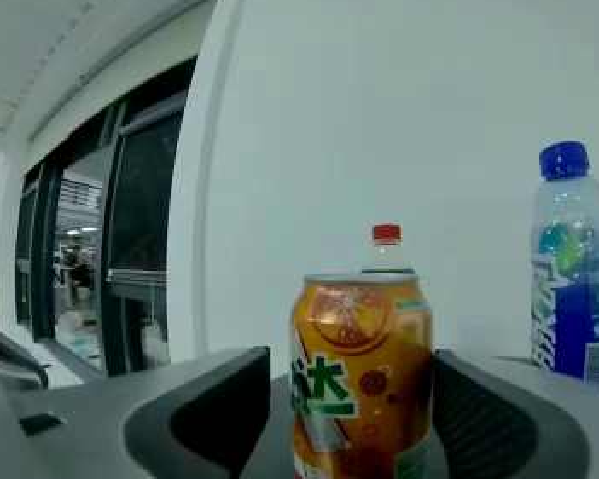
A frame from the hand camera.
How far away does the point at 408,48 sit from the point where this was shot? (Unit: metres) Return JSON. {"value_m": 0.401}
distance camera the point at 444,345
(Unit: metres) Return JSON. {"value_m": 0.335}
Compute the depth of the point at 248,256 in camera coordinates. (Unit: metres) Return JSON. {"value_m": 0.514}
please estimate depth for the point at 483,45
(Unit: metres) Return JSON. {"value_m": 0.334}
